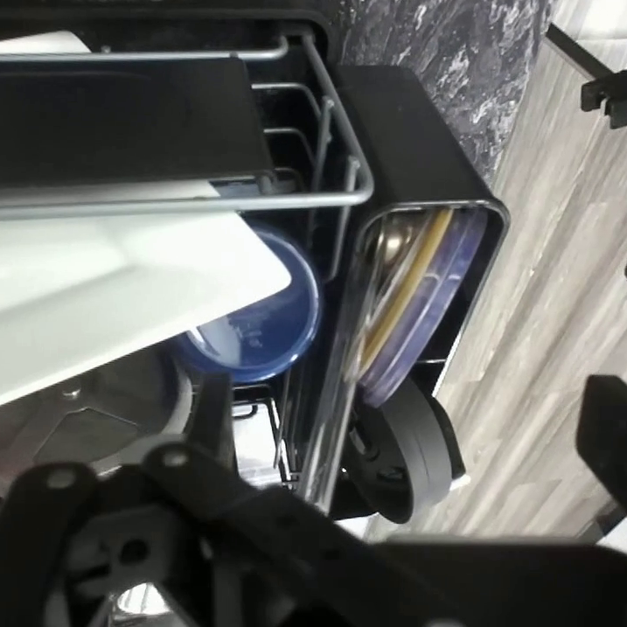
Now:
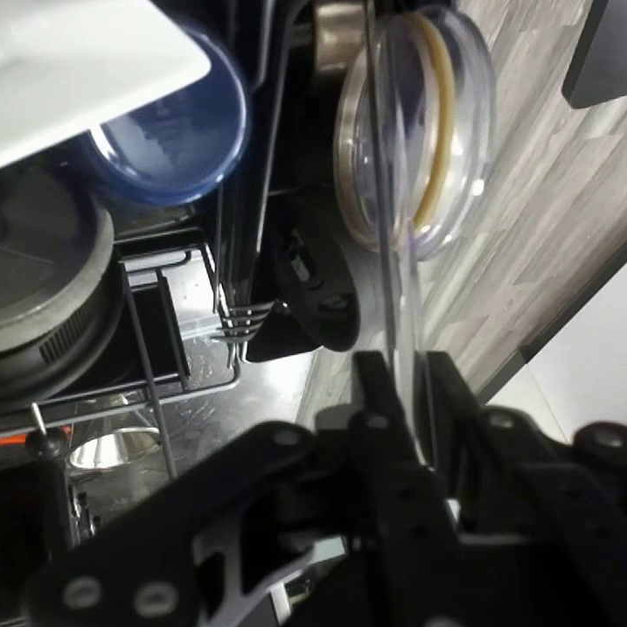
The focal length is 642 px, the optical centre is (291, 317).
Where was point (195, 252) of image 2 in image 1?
[261, 406]
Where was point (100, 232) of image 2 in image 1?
[180, 396]
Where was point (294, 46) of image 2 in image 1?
[363, 250]
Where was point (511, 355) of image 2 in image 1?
[587, 525]
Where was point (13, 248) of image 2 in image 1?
[104, 409]
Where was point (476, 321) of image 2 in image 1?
[547, 484]
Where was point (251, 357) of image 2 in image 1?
hidden
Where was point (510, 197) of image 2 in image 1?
[582, 358]
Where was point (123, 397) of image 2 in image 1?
hidden
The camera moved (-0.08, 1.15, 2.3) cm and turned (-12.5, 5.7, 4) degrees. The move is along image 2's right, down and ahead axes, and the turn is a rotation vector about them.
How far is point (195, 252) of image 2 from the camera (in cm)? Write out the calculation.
In image 1: (261, 406)
Lens distortion: small
With the camera's turn undone = (261, 406) rotated by (12.5, -5.7, -4) degrees = (198, 270)
Shift in y = 270 - 252 = 18 px
Pixels from centre = 270 - 317 = -47 px
Depth = (focal length * move down - pixels from centre * move ahead) / shift = (642 * 1.15 - (-47) * 2.3) / 18 = (738.3 - (-108.1)) / 18 = 846.4 / 18 = 47.0 cm
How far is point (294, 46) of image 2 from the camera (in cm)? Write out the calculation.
In image 1: (363, 250)
Lens distortion: small
With the camera's turn undone = (363, 250) rotated by (12.5, -5.7, -4) degrees = (290, 101)
Shift in y = 101 - 46 = 55 px
Pixels from centre = 101 - 317 = -216 px
Depth = (focal length * move down - pixels from centre * move ahead) / shift = (642 * 1.15 - (-216) * 2.3) / 55 = (738.3 - (-496.8)) / 55 = 1235.1 / 55 = 22.5 cm
